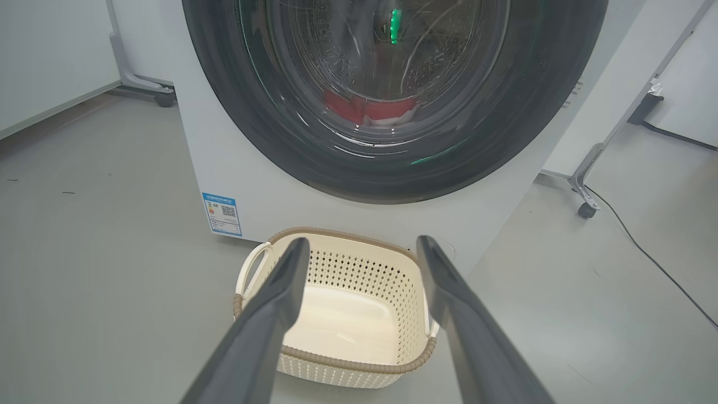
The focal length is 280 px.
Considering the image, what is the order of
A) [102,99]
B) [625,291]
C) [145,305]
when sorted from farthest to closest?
[102,99] > [625,291] > [145,305]

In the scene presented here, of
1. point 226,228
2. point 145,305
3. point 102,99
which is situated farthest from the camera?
point 102,99

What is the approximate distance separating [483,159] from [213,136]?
0.381 metres

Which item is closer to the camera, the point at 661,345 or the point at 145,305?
the point at 145,305

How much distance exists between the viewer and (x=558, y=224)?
84.4 cm

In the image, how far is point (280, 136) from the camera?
360 millimetres

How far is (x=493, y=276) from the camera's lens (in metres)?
0.627

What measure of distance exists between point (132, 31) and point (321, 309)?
3.200 feet

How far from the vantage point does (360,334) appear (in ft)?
1.521

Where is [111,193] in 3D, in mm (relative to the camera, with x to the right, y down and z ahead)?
(-553, -6, 593)

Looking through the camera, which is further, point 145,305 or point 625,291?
point 625,291

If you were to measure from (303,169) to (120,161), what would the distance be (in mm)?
609

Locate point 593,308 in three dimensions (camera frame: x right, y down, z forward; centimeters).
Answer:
(53.5, 25.9, 61.0)

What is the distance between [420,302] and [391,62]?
352 mm

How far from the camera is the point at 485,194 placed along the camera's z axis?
16.58 inches

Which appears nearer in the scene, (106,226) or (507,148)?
(507,148)

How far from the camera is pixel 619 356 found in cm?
52.6

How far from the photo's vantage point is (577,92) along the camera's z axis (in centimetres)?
31.5

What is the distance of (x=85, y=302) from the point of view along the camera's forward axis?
1.366 ft

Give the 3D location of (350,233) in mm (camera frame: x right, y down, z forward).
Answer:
(-15, 63, 458)

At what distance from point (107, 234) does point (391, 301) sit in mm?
559

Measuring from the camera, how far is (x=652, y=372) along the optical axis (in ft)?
1.662

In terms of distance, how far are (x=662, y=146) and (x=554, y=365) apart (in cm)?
220.3
